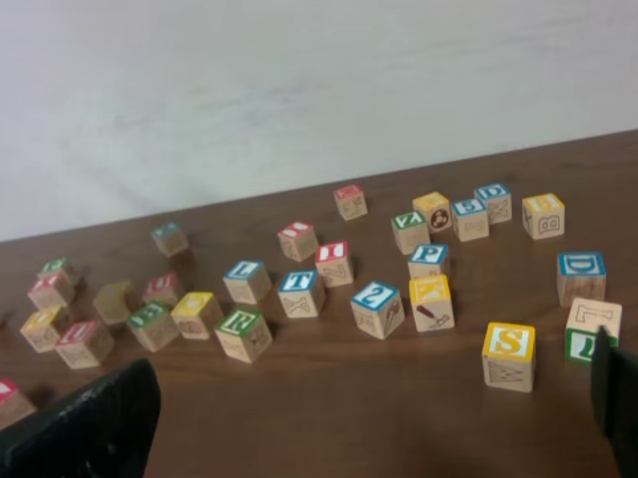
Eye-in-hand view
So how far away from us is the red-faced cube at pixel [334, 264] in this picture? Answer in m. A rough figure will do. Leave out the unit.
0.40
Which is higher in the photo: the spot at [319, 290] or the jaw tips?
the spot at [319, 290]
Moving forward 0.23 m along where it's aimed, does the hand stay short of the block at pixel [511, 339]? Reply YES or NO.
NO
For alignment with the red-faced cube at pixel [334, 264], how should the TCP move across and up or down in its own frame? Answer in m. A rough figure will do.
0.03 to the left; 0.12 down
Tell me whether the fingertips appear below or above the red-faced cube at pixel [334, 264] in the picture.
below
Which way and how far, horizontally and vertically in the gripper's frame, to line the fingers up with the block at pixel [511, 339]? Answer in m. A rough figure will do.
0.09 to the right; 0.10 down
